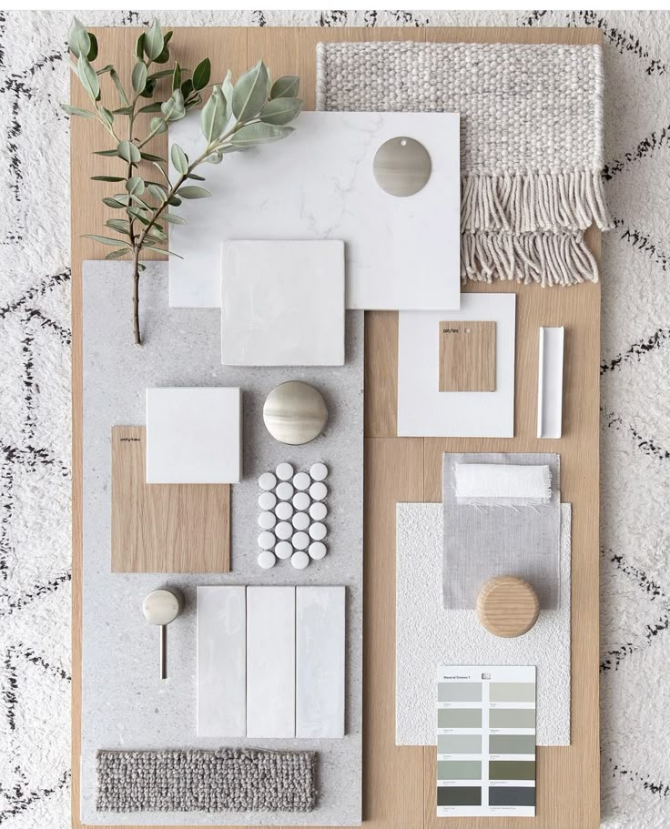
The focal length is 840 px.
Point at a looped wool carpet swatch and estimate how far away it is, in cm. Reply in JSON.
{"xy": [497, 143], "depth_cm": 88.1}
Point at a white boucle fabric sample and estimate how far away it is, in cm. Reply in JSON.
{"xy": [468, 634], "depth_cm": 90.7}
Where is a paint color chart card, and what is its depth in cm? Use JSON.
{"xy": [484, 742], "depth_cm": 90.4}
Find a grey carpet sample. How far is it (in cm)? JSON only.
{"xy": [206, 782], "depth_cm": 88.9}
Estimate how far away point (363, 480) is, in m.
0.901
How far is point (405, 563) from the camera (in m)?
0.905
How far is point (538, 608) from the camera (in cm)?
87.1
